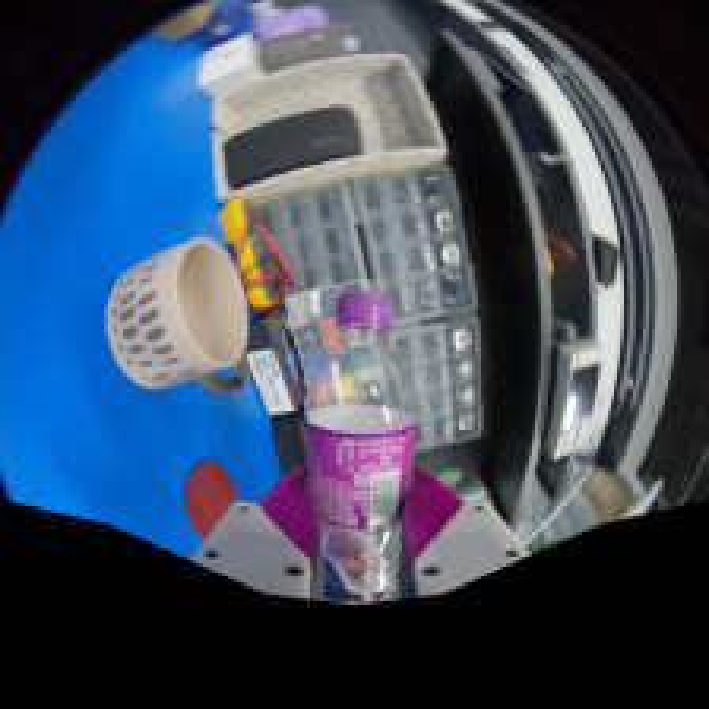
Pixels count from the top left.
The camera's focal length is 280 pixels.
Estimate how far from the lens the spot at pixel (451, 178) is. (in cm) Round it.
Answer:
Roughly 39 centimetres.
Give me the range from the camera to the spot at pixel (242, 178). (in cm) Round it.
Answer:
Around 33 centimetres.
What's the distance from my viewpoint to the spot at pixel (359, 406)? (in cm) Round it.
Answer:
Looks like 11 centimetres.
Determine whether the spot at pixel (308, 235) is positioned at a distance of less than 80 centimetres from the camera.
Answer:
Yes.
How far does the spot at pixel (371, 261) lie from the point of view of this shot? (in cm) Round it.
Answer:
I'd say 45 centimetres.
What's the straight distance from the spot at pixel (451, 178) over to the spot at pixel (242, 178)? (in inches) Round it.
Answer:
Roughly 14 inches in a straight line.
